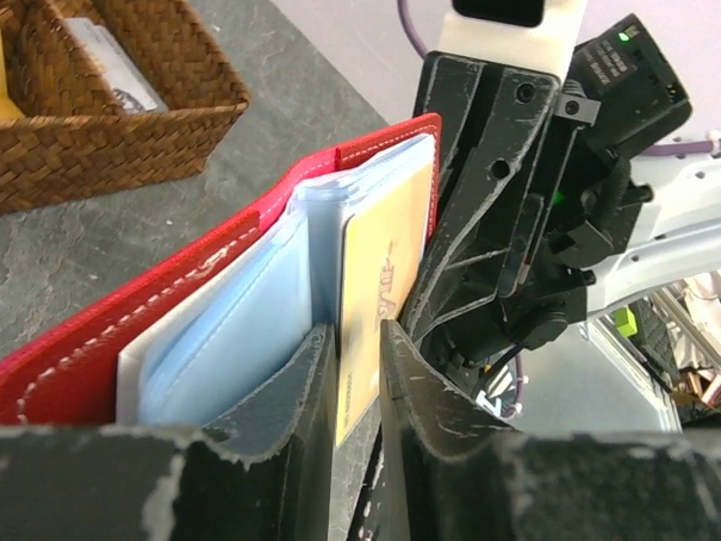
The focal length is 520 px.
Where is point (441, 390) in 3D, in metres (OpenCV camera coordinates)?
(0.015, 0.022, 0.093)

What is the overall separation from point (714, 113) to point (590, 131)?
460 millimetres

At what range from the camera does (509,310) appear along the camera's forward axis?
1.456 ft

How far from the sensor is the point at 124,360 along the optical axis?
79 millimetres

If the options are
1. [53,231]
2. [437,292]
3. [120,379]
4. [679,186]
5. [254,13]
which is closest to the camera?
[120,379]

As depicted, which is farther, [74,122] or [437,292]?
[74,122]

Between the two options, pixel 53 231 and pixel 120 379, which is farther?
pixel 53 231

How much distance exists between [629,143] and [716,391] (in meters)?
3.357

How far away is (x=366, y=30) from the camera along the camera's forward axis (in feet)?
2.151

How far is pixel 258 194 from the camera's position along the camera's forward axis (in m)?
0.438

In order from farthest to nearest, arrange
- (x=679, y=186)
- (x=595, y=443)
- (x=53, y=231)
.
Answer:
(x=679, y=186), (x=53, y=231), (x=595, y=443)

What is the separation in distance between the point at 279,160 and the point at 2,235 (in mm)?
249

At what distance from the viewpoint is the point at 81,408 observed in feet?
0.250

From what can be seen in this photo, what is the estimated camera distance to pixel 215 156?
16.67 inches

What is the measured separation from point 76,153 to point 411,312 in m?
0.206

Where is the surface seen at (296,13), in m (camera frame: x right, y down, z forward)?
(-0.083, -0.332, 0.661)

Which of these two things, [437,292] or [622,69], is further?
[622,69]

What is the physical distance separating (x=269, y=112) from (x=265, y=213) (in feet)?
1.408

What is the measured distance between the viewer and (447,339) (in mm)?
491

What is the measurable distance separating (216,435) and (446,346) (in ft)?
1.421

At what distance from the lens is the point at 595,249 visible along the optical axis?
0.340m

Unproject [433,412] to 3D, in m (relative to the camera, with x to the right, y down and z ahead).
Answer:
(0.012, 0.023, 0.082)

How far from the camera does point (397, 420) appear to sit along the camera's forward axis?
0.081m
